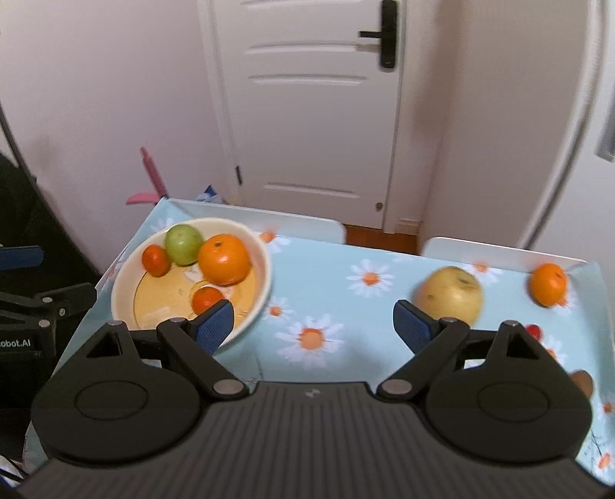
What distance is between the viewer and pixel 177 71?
35.95 inches

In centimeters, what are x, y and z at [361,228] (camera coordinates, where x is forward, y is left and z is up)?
(151.9, -26.9, 3.7)

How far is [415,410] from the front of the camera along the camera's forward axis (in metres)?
0.05

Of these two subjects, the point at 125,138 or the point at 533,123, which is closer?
the point at 533,123

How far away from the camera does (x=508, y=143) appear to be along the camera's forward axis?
44.1 cm

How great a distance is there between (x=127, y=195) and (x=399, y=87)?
1.08m

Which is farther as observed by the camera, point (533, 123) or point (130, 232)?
point (130, 232)

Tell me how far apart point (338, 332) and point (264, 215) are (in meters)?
0.18

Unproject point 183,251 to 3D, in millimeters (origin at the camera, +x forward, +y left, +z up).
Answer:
(330, 156, -20)

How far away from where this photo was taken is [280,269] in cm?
35.5

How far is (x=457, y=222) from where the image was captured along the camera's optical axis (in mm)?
782

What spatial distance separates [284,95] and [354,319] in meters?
1.08

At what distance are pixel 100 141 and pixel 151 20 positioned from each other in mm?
480

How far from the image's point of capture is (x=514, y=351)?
72mm

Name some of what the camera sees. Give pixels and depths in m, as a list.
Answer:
- loose orange (549, 284): 0.267 m
- tabletop (331, 307): 0.312 m
- plate (127, 286): 0.308 m
- yellow pear (450, 294): 0.249 m

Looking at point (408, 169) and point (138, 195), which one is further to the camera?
point (408, 169)

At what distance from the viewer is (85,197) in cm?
64.8

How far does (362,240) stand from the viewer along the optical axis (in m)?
1.46
